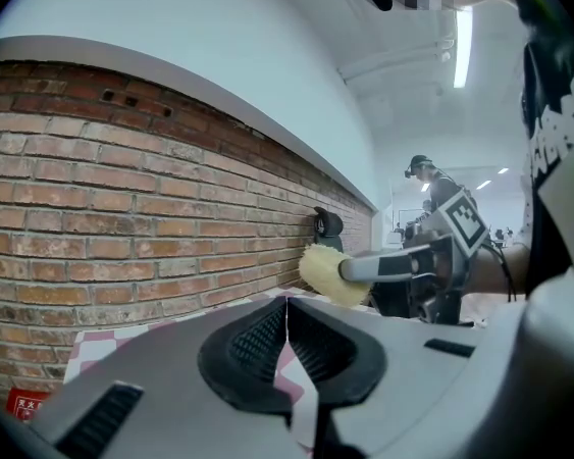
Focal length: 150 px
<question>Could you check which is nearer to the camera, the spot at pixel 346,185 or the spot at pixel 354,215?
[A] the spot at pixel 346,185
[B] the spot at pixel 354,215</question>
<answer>[A]</answer>
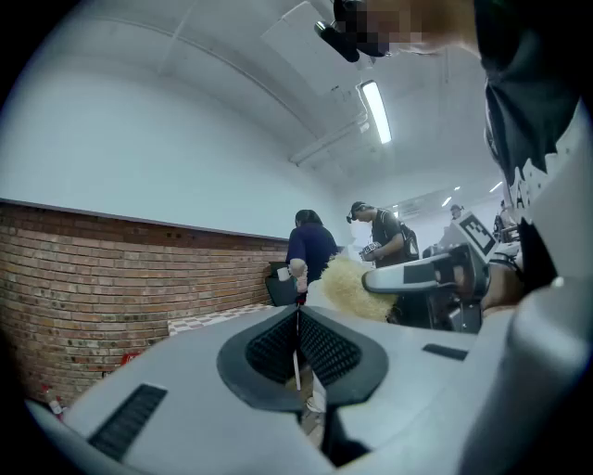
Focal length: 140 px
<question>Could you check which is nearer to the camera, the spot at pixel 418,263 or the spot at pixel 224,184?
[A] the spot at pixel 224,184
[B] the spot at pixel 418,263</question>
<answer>[B]</answer>
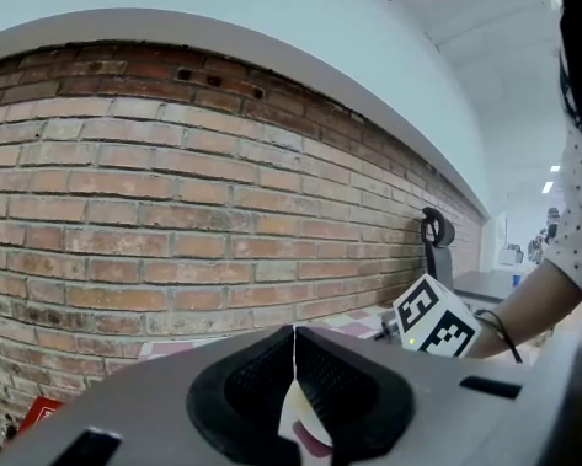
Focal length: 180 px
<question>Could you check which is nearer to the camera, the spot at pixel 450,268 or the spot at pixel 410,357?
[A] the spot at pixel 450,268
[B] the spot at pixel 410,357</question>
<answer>[B]</answer>
